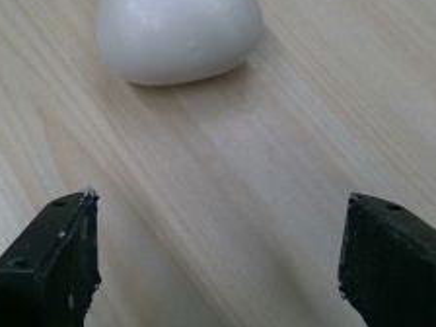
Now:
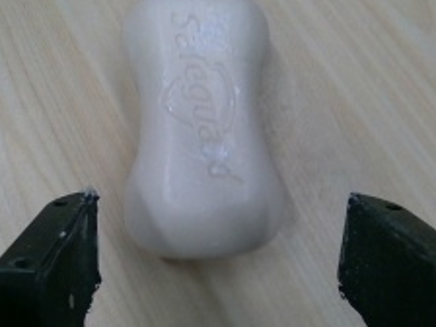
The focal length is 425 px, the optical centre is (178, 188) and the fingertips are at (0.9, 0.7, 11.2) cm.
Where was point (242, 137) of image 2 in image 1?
out of view
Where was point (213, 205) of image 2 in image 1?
[180, 1]
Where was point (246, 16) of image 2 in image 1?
out of view
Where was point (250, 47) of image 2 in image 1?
out of view
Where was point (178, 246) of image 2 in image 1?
[152, 57]
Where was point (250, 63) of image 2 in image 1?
out of view
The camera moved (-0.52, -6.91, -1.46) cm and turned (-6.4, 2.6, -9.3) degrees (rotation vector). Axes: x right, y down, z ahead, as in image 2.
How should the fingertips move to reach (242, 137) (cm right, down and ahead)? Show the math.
Match in image 1: out of view, so can't triangulate
Depth ≈ 12.9 cm
Right of the camera = (x − centre x) × depth ÷ focal length = (242 − 178) × 12.9 ÷ 425 = 1.9 cm
Down from the camera = (y − centre y) × depth ÷ focal length = (137 − 188) × 12.9 ÷ 425 = -1.5 cm
Offset = (right, down, depth) − fingertips = (1.9, -1.5, 12.9) − (0.9, 0.7, 11.2) = (1.0, -2.2, 1.7) cm
If I closed now, would that point be between the fingertips? no
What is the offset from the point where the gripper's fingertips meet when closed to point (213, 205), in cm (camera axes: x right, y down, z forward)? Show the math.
Match in image 1: (180, 1)
Lens distortion: small
With the camera's turn undone = (180, 1) rotated by (6.4, -2.6, 9.3) degrees = (196, -57)
Disparity in y = -57 − 205 = -262 px
Pixels from centre = -57 − 188 = -245 px
Depth = (focal length × move down − pixels from centre × move ahead) ÷ disparity = (425 × (-6.91) − (-245) × (-1.46)) ÷ (-262) = (-2936.75 − 357.7) ÷ (-262) = -3294.45 ÷ (-262) = 12.6 cm
Right of the camera = (x − centre x) × depth ÷ focal length = (213 − 178) × 12.6 ÷ 425 = 1.0 cm
Down from the camera = (y − centre y) × depth ÷ focal length = (205 − 188) × 12.6 ÷ 425 = 0.5 cm
Offset = (right, down, depth) − fingertips = (1.0, 0.5, 12.6) − (0.9, 0.7, 11.2) = (0.1, -0.2, 1.4) cm
If I closed now, would that point be between the fingertips? maybe
